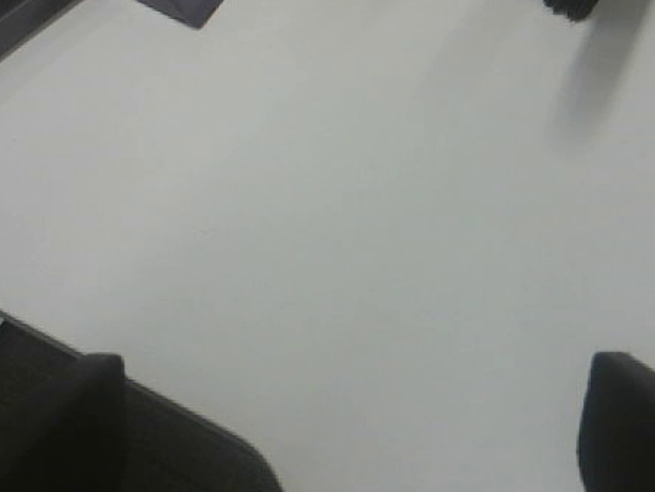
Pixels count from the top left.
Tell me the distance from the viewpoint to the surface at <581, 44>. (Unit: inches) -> 19.0in
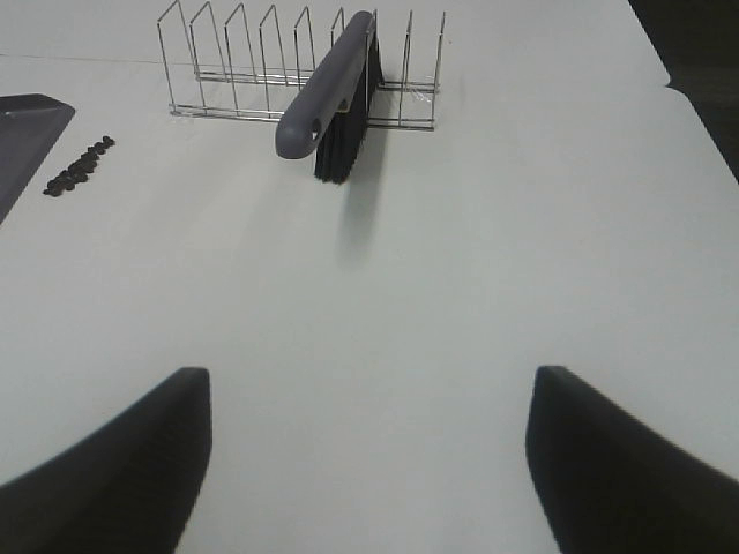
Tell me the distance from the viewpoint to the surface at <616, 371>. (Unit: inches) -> 16.4in
